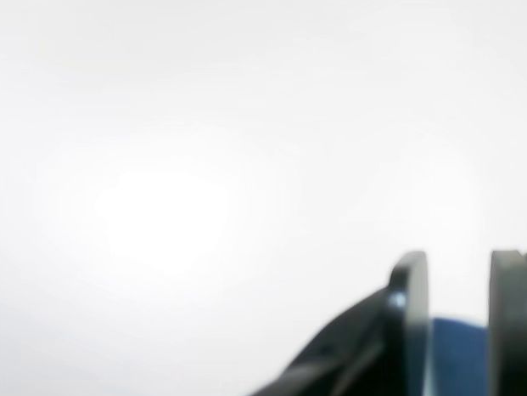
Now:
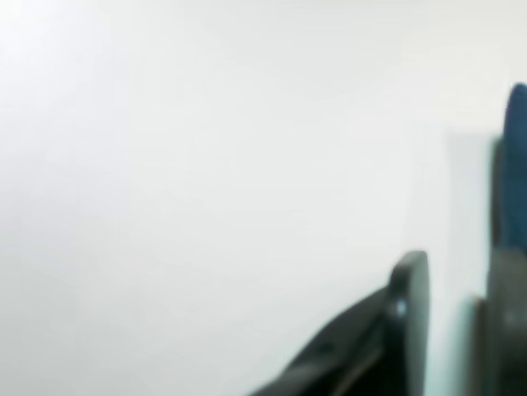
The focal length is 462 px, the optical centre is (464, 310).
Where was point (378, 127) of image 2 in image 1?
hidden
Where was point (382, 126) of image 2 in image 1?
hidden
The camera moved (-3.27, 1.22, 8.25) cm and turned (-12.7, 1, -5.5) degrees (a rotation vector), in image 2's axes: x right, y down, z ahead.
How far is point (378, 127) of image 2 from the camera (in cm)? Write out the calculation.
Same point in image 1: hidden, so can't triangulate
Depth ≈ 12.0 cm
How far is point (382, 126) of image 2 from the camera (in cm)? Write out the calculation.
Same point in image 1: hidden, so can't triangulate
Depth ≈ 12.0 cm
